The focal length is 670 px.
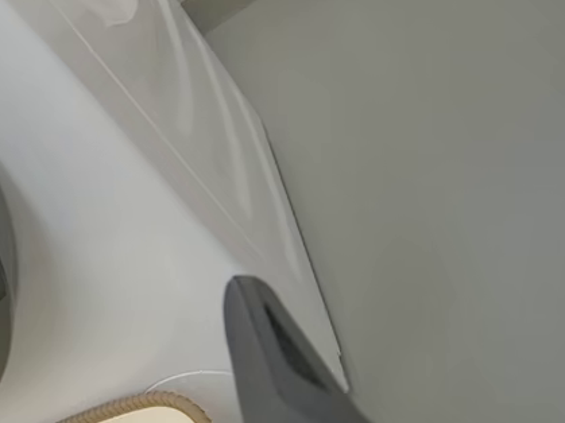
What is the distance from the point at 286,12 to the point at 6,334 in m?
0.881

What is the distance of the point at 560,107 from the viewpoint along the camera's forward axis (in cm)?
76.2

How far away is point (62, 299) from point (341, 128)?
1.686ft

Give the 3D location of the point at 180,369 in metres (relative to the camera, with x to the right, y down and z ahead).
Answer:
(-0.082, 0.132, 0.544)

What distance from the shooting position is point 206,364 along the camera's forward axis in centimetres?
54.5

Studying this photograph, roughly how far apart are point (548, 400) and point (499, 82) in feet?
1.248

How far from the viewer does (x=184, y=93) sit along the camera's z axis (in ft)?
1.960

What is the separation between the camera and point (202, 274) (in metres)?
0.478

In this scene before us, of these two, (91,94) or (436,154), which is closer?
(91,94)

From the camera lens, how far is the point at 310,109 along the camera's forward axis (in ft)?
3.136

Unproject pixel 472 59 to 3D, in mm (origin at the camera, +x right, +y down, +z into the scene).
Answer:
(209, -174, 869)

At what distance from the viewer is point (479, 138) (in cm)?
78.2

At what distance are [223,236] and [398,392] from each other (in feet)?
0.810

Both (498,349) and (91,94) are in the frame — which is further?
(498,349)

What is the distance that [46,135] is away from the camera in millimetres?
376

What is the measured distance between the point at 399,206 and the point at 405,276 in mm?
92

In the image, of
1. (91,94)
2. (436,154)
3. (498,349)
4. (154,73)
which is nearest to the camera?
(91,94)

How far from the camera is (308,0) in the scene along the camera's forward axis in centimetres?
115.5

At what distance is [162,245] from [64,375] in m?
0.163

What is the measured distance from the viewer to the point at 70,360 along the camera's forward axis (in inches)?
20.12

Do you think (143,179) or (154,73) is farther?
(154,73)

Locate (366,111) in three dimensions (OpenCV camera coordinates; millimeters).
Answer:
(97, -124, 900)

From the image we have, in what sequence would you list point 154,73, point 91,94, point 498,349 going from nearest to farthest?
point 91,94, point 154,73, point 498,349
